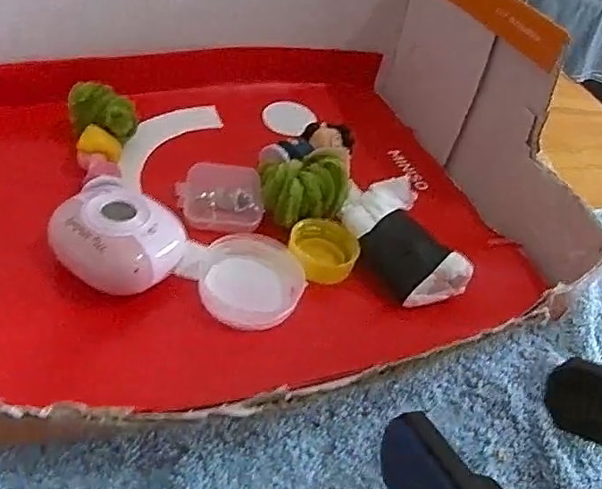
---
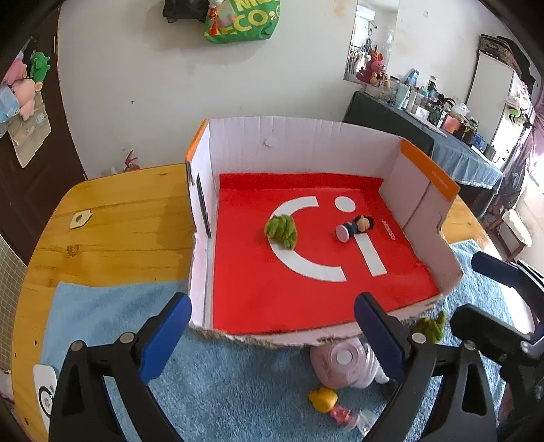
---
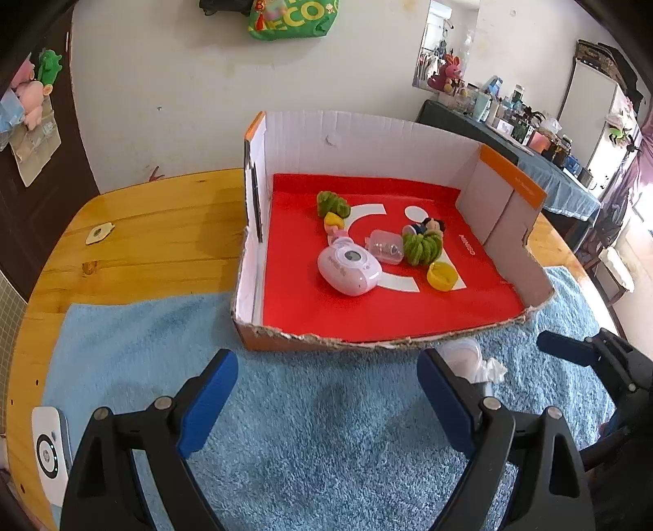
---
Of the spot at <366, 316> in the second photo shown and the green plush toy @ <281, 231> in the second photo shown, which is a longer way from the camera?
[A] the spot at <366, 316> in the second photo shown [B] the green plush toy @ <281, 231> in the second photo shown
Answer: [B]
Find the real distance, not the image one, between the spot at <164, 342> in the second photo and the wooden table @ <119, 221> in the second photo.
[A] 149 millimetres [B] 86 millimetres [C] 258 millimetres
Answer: [C]
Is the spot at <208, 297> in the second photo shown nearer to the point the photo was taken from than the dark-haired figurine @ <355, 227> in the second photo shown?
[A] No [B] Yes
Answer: [B]
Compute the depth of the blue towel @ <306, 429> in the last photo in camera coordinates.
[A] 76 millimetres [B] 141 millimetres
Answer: [B]
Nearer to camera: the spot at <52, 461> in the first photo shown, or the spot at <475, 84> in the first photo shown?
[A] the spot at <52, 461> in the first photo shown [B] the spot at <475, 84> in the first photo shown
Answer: [A]
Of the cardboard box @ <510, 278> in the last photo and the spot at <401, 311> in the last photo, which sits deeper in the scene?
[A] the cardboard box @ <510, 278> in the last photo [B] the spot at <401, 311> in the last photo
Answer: [A]
